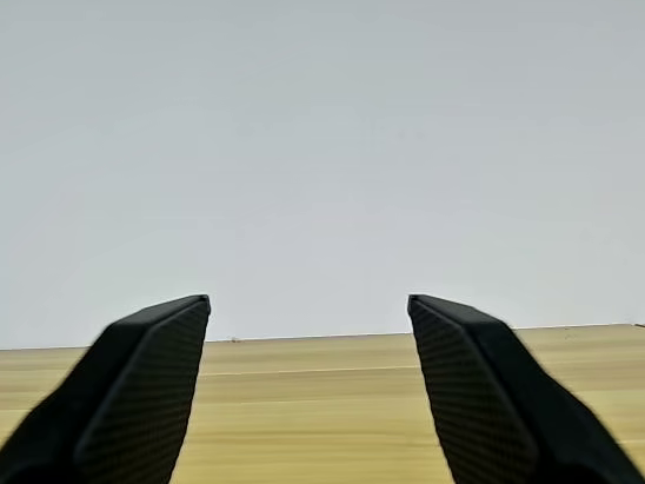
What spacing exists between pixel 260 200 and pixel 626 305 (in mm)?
736

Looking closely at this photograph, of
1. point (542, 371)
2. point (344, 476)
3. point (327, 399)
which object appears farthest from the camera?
point (327, 399)

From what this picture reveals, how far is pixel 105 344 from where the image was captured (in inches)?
2.59

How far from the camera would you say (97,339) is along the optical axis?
0.067 meters

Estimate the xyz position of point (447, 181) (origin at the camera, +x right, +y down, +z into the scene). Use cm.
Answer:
(24.0, -11.4, 70.5)

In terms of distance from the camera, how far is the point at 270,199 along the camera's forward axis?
2.380 ft

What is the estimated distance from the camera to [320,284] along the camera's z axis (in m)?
0.737

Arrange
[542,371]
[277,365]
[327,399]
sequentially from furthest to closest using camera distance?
[277,365] → [327,399] → [542,371]

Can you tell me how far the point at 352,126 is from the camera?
2.313 ft

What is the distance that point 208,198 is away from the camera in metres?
0.730

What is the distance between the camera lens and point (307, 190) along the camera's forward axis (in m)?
0.720

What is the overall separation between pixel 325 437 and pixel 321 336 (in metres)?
0.410

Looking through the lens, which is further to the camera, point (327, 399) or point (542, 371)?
point (327, 399)

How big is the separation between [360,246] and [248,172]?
10.59 inches

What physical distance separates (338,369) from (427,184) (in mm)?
391

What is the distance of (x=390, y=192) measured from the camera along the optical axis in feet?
2.340

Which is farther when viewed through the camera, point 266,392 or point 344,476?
point 266,392

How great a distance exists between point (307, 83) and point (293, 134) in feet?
0.315

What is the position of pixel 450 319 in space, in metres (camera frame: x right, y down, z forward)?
(0.028, 0.017, 0.078)

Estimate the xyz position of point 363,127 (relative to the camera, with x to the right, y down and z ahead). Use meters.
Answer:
(0.077, -0.216, 0.704)

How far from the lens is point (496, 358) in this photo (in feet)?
0.212

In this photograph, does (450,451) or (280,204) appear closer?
(450,451)

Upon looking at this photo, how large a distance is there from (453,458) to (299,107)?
0.702m
